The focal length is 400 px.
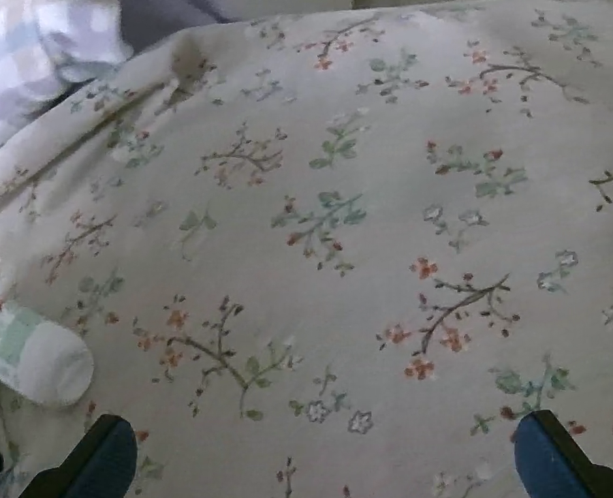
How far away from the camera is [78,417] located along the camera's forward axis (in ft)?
0.573

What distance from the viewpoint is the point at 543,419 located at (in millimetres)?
85

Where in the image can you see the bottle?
(23, 350)

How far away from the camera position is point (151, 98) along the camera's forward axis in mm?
250

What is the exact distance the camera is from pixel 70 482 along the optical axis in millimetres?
69

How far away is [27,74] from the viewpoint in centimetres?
20.2
